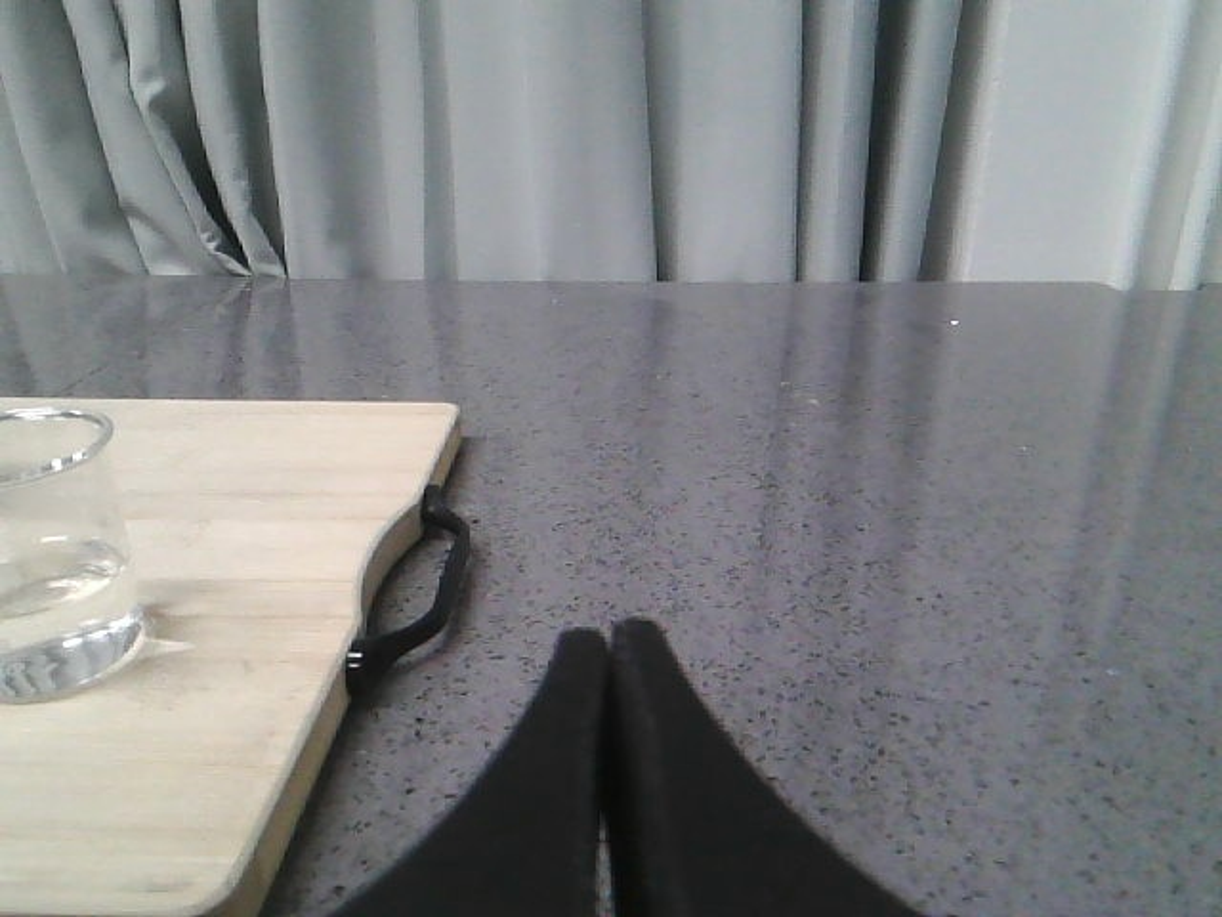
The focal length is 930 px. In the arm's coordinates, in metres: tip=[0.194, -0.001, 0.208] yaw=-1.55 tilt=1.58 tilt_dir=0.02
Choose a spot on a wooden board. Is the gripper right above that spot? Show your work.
Wooden board: pixel (155, 788)
Spot straight below the gripper: below the image
Gap right in the image ~ -0.108 m
Gap up in the image ~ 0.072 m
Image right, in the arm's axes = (cos(yaw), sin(yaw)) = (cos(-1.55), sin(-1.55)) = (0.021, -1.000)
Image up, in the arm's axes = (-sin(yaw), cos(yaw)) = (1.000, 0.021)
Move = gap right * image right + gap up * image up = -0.108 * (0.021, -1.000) + 0.072 * (1.000, 0.021) = (0.070, 0.110) m
New position = tip + move = (0.194, -0.001) + (0.070, 0.110) = (0.264, 0.109) m
Length of the move = sqrt(0.070**2 + 0.110**2) = 0.130 m
Lined up (within 0.02 m)? 0.130 >= 0.02, so no
